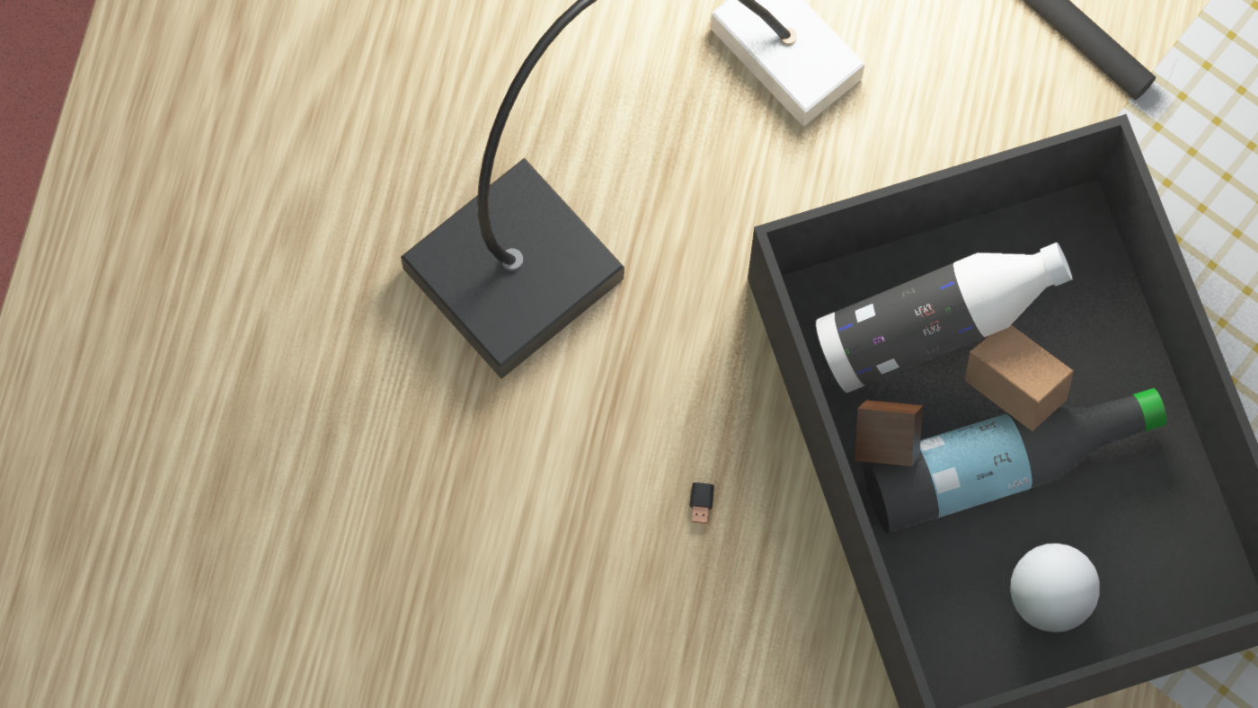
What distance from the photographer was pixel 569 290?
242.1 cm

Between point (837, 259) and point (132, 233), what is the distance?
559mm

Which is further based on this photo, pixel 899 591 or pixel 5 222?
pixel 5 222

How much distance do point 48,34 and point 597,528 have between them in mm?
1232

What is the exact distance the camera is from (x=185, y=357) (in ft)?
7.999

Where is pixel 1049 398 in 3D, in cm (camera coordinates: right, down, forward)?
(31.7, 3.3, 234.0)

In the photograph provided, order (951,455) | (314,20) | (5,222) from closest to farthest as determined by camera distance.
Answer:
1. (951,455)
2. (314,20)
3. (5,222)

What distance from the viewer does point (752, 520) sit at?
7.877 ft

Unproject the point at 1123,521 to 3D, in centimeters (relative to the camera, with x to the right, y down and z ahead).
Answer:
(38.1, 12.9, 239.9)

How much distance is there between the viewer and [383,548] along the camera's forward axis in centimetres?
239.3

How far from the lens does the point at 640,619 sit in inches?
93.58

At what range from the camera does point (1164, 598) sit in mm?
2381

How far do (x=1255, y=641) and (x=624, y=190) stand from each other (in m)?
0.604

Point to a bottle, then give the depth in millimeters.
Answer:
(934, 314), 2333 millimeters

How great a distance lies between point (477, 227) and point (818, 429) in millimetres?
319

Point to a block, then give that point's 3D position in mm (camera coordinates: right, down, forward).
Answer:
[889,433], at (194, 59, 2321)

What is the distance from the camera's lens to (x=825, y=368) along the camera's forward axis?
2.435m

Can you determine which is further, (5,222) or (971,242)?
(5,222)

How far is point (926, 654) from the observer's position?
236.7cm
